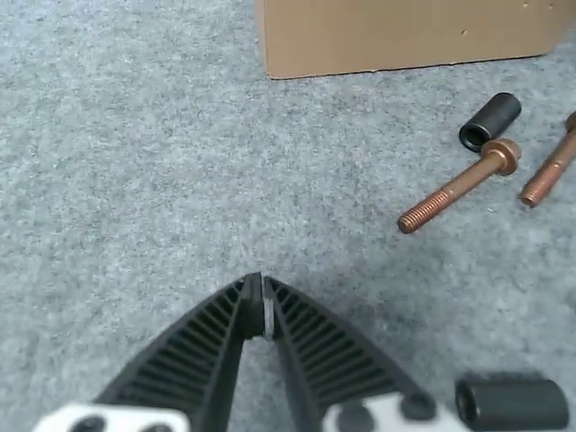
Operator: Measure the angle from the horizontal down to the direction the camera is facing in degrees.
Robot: 59°
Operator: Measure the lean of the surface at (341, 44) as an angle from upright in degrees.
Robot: 1°
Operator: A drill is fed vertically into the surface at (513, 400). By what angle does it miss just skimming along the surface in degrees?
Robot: 89°
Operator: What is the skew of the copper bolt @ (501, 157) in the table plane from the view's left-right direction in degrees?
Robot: 31°
